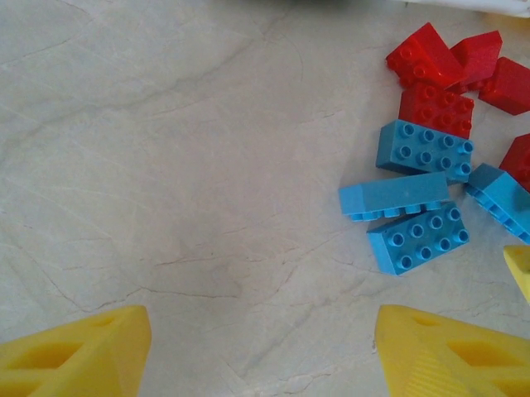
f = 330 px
When pixel columns are numbered from the right, which object has the smaller column index, the studded blue lego at 495,190 or the studs-up blue brick at 406,243? the studded blue lego
If this photo were flipped horizontally, left to right, would the studded blue lego at 495,190 be on the right or left side of the studs-up blue brick at 406,243? left
